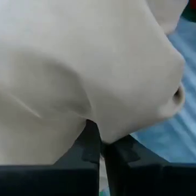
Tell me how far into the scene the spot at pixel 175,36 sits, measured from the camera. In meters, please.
Close to 0.286 m.
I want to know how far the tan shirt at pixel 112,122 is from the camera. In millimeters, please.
It's about 85 mm away.
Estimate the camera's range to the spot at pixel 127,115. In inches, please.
Around 3.3 in.
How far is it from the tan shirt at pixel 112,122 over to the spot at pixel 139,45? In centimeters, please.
That's roughly 3.8 cm.
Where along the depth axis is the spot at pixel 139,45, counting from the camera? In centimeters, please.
8.2 cm from the camera.
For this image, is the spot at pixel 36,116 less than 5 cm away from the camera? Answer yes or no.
No.
